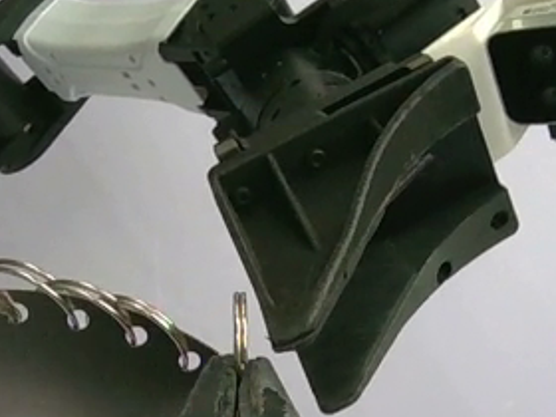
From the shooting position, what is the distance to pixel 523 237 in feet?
2.874

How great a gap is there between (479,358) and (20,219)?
0.541m

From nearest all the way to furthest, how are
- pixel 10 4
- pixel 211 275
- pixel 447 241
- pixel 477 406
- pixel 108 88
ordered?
pixel 447 241 < pixel 108 88 < pixel 10 4 < pixel 211 275 < pixel 477 406

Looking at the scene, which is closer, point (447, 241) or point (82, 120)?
point (447, 241)

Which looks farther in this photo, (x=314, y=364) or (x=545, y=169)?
(x=545, y=169)

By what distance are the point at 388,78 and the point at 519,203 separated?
62.2 centimetres

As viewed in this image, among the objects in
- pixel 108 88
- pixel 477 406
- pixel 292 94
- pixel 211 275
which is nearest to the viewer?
pixel 292 94

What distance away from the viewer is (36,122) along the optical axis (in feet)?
1.914

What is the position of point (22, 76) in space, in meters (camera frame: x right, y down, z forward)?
(-0.196, -0.101, 0.600)

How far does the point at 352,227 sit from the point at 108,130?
0.582m

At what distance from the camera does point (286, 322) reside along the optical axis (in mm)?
226

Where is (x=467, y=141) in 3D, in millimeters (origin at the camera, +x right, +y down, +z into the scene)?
(71, -25, 301)

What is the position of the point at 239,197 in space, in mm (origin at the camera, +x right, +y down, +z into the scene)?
(-14, -4, 280)

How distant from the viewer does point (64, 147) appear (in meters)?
0.790

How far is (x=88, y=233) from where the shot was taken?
81.6cm

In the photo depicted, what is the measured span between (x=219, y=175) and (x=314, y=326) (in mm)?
79

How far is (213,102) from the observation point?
1.467 feet

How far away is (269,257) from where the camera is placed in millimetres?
253

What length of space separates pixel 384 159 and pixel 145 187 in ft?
1.888

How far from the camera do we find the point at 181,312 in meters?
0.853

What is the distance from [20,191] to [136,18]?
0.366 m

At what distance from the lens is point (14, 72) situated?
0.593m

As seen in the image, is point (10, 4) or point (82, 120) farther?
point (82, 120)
